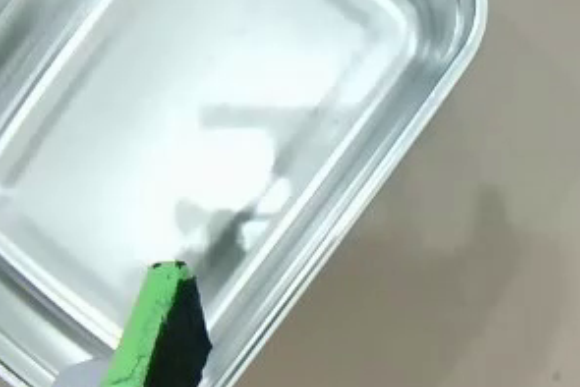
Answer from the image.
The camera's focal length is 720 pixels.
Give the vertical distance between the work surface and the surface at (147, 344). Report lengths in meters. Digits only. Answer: 0.136
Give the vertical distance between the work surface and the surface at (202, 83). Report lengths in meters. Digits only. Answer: 0.000
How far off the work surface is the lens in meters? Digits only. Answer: 0.251
